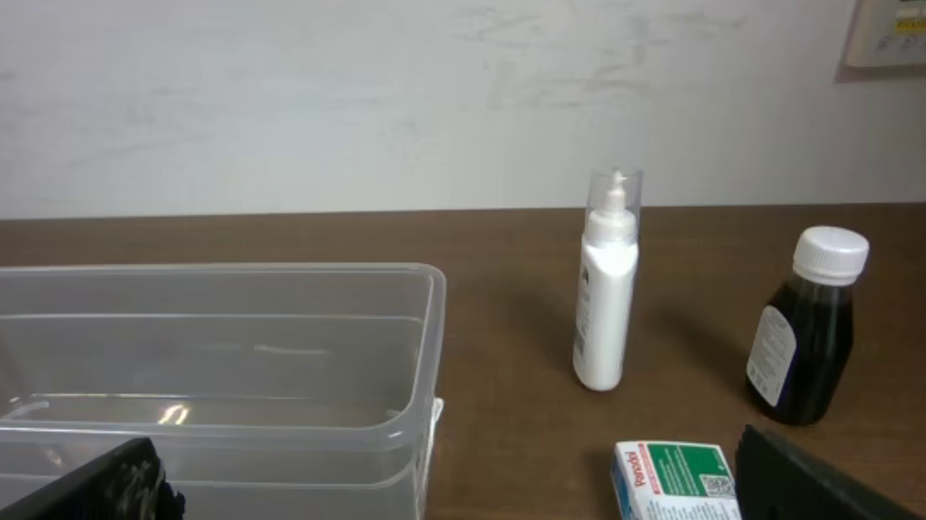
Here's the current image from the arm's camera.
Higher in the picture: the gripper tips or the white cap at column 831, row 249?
The white cap at column 831, row 249 is higher in the picture.
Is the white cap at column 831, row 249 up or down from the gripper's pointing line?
Go down.
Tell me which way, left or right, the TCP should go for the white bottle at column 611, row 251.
Hmm, right.
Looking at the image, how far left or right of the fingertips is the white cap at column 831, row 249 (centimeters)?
From here, 20.1 centimeters right.
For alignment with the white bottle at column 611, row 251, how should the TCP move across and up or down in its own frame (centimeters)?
Shift 10.2 centimeters right and 5.0 centimeters down.
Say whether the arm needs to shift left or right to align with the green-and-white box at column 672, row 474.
It's right for the green-and-white box at column 672, row 474.
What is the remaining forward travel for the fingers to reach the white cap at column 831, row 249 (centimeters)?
Estimated 18.2 centimeters.
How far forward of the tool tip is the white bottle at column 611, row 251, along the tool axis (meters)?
0.214 meters ahead.
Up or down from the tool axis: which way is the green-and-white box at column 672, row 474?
The gripper should go down.
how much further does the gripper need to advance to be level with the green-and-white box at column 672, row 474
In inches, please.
The green-and-white box at column 672, row 474: 4.8 inches.
